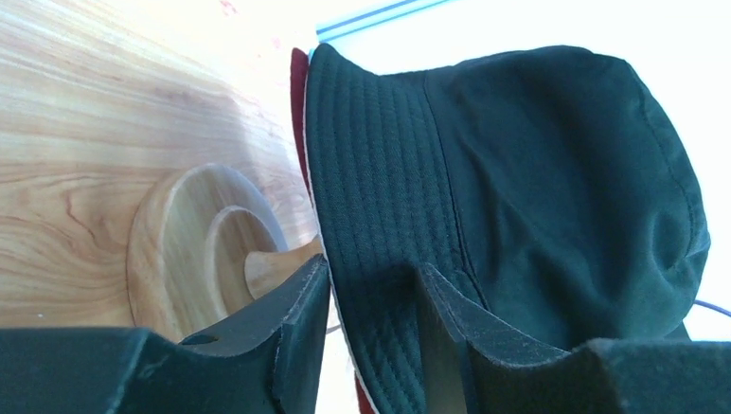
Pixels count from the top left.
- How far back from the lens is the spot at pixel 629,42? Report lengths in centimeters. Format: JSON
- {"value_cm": 73.4}
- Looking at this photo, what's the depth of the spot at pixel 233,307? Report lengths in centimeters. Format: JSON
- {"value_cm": 23.4}
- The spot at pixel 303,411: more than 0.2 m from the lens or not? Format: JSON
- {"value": false}
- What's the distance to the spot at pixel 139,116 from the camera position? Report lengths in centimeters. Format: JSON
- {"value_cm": 23.9}
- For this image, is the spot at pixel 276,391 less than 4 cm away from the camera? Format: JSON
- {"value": false}
